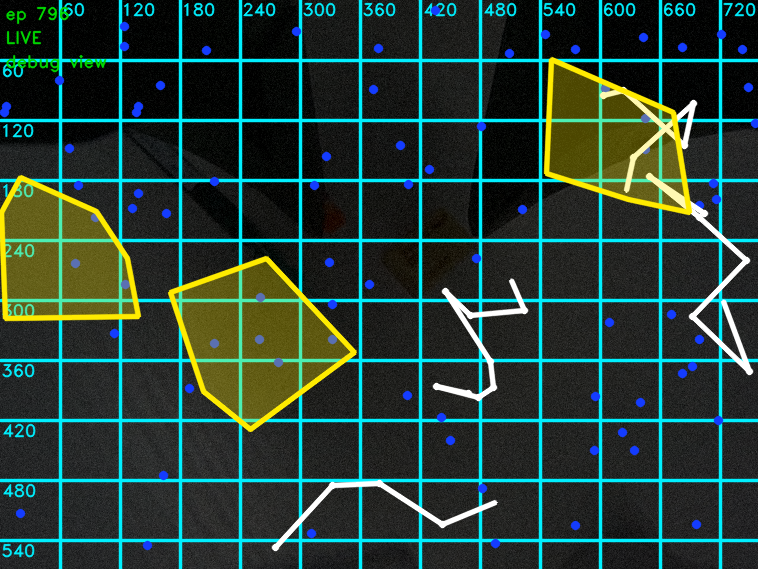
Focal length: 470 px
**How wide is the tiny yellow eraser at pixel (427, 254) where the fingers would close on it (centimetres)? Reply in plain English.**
In reality, the tiny yellow eraser at pixel (427, 254) is 2.3 centimetres wide.

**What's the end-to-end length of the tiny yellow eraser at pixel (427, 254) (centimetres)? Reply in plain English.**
The true length of the tiny yellow eraser at pixel (427, 254), not its pixel size, is 3.5 centimetres.

